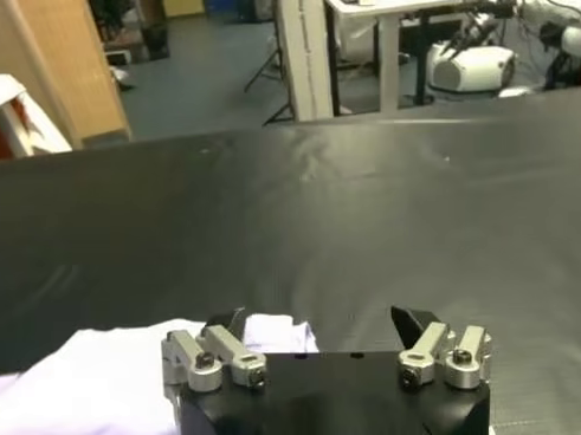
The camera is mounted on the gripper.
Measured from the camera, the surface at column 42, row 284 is 33.0 cm away.
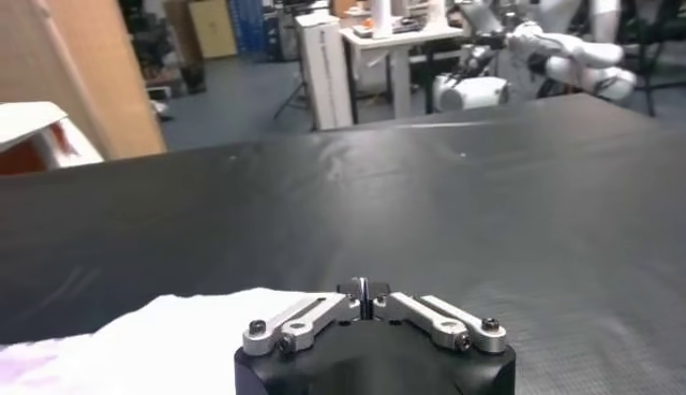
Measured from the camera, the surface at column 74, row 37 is 178.5 cm away.
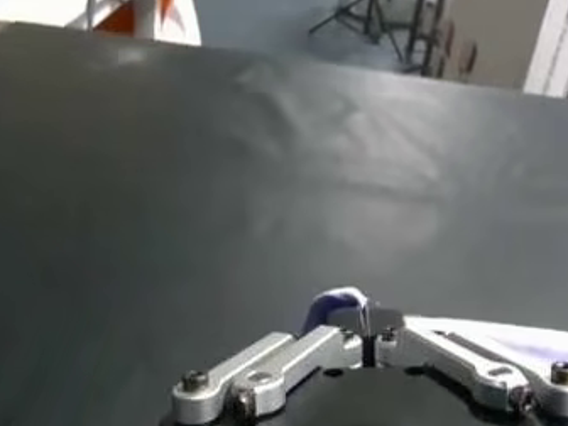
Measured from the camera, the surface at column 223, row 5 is 346.2 cm away.
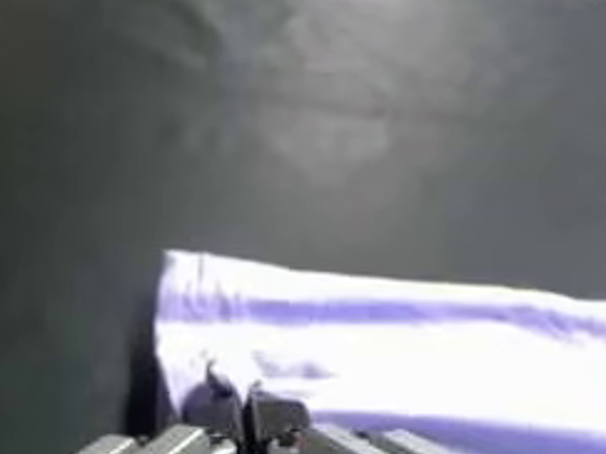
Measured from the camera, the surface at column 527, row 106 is 46.7 cm away.
